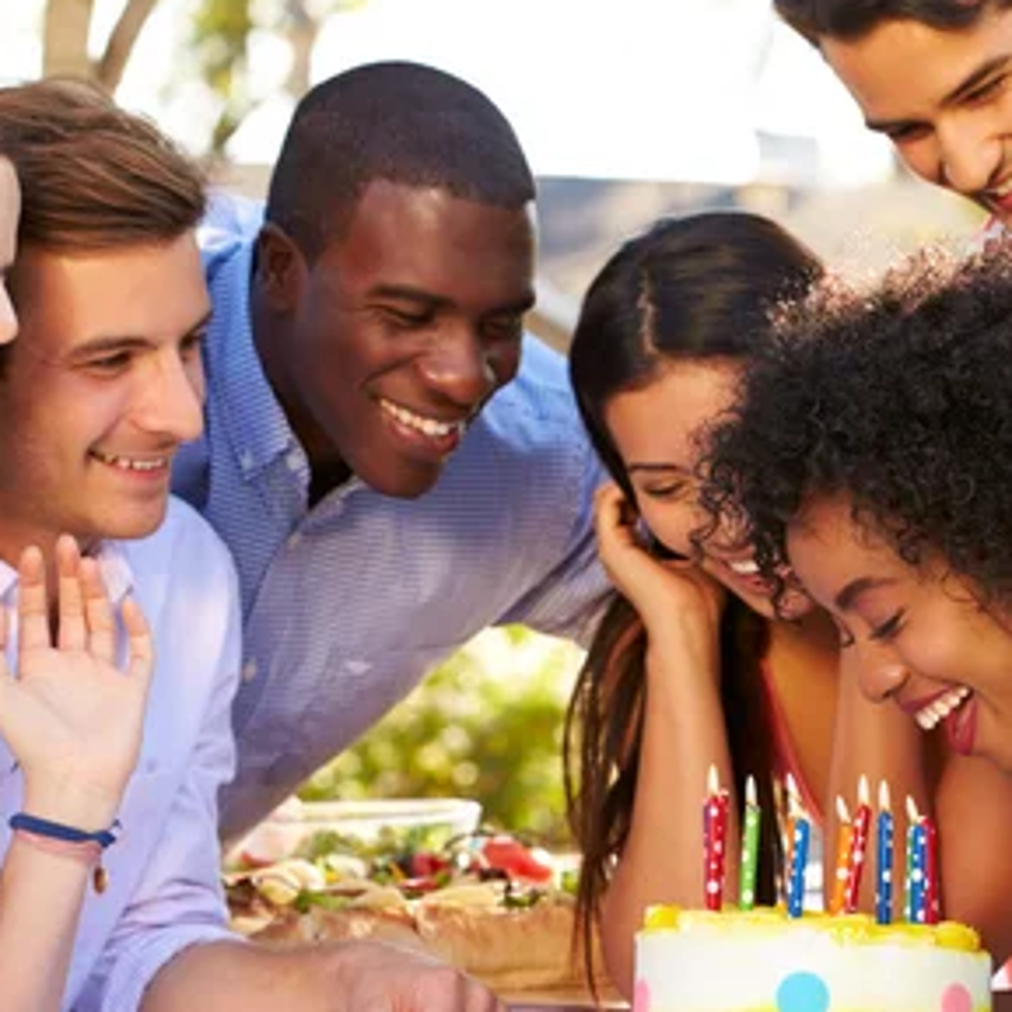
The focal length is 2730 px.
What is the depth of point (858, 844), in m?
3.316
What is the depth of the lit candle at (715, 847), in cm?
341.8
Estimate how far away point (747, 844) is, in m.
3.281
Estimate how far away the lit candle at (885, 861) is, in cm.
325.5
